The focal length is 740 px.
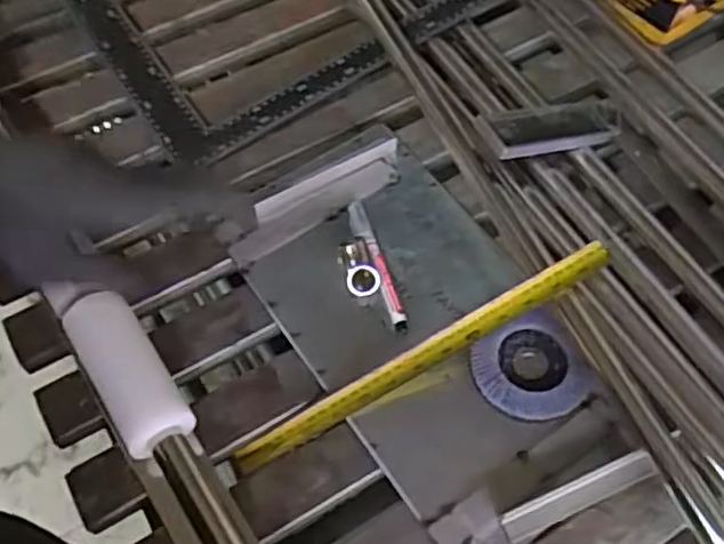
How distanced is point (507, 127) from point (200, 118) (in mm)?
300

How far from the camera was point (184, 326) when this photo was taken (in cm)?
63.6

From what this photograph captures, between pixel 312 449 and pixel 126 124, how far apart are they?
378mm

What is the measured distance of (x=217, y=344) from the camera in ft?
2.070

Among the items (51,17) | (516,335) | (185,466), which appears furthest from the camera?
(51,17)

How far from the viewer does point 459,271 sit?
2.133 feet

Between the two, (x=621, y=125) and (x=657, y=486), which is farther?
(x=621, y=125)

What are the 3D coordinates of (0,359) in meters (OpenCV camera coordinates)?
(-0.748, 0.181, 1.539)

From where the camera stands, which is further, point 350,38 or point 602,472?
point 350,38

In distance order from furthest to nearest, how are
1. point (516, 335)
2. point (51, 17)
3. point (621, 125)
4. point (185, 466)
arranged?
1. point (51, 17)
2. point (621, 125)
3. point (516, 335)
4. point (185, 466)

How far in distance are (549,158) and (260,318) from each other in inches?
11.83

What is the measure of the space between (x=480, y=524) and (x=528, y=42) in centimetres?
49.1

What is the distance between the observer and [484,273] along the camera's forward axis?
646 mm

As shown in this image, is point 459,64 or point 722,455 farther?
point 459,64

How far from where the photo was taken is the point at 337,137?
719 millimetres

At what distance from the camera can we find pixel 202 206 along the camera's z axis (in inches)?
26.25

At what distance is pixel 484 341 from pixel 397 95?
0.272 metres

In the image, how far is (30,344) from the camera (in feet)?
2.027

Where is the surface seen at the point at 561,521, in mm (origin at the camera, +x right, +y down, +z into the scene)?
(146, 183, 544)

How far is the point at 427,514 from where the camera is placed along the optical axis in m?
0.553

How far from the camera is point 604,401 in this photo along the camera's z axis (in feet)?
1.918

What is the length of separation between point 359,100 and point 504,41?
0.175 metres

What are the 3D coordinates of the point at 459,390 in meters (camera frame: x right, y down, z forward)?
(0.079, 0.095, 0.600)
